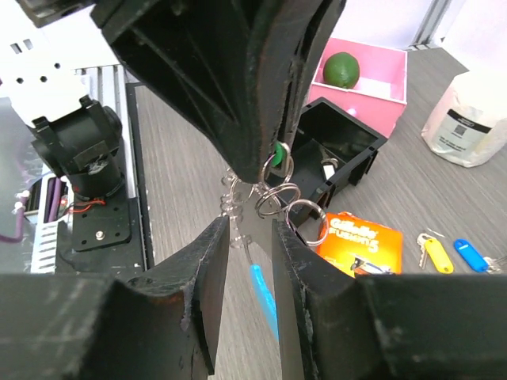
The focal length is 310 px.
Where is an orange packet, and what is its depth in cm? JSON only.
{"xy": [358, 245], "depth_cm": 38.1}
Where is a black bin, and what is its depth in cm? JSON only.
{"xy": [331, 134], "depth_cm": 48.1}
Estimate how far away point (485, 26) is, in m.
0.64
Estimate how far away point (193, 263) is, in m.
0.09
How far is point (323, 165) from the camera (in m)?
0.48
